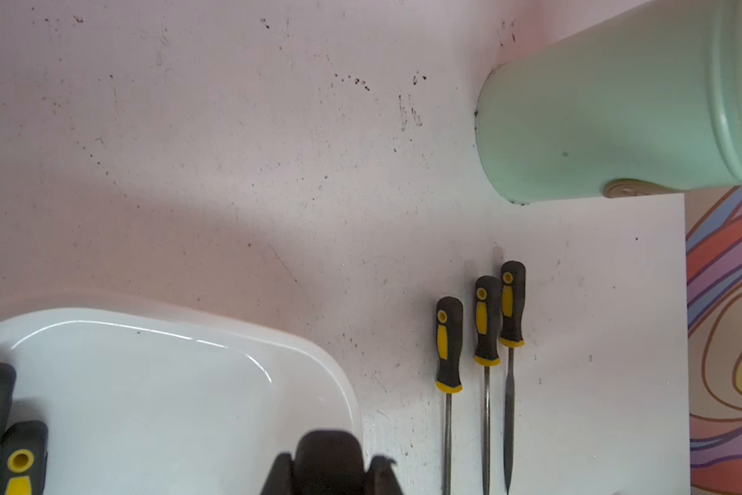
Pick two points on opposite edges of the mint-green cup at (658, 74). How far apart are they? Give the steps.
True size ≈ 10.0 cm
Edges: (630, 10), (709, 186)
Apparent size = sqrt((709 - 630)^2 + (186 - 10)^2) = 193 px
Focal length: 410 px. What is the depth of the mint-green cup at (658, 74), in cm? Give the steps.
Distance = focal length * true size / apparent size = 410 * 10.0 / 193 = 21.2 cm
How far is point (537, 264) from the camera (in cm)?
34.6
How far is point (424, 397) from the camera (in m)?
0.28
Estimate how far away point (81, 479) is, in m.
0.18
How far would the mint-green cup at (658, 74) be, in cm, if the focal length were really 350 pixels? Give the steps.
Distance = focal length * true size / apparent size = 350 * 10.0 / 193 = 18.1 cm
